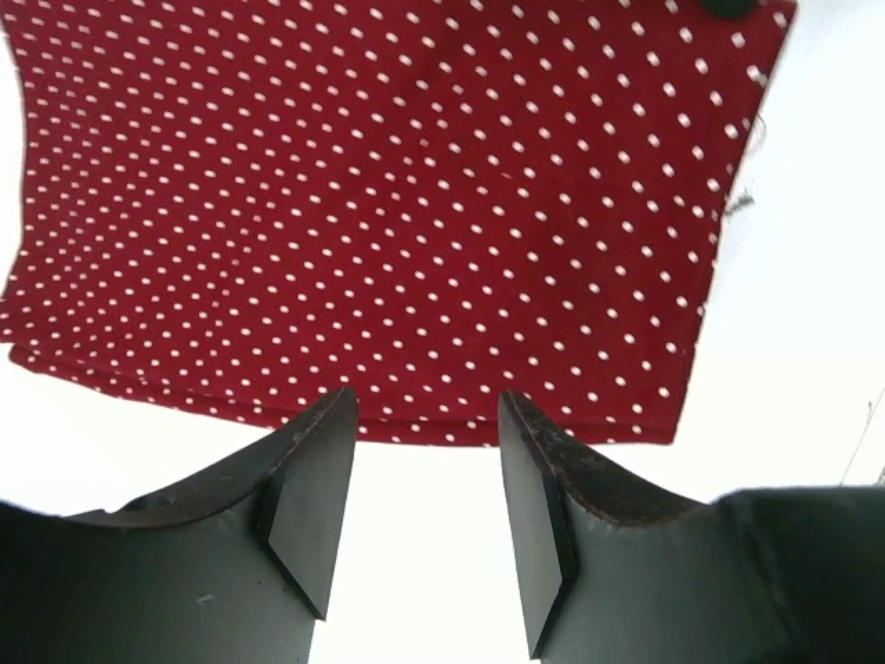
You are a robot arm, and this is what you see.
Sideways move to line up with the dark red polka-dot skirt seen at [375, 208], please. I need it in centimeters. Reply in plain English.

My estimate is 2.7 centimetres to the left.

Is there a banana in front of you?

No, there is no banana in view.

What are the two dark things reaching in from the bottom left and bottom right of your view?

They look like the two fingers of my gripper.

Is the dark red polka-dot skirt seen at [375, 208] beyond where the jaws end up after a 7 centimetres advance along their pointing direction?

yes

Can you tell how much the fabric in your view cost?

No, I can't tell its price from a photo.

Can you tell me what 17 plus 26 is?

17 plus 26 is 43.

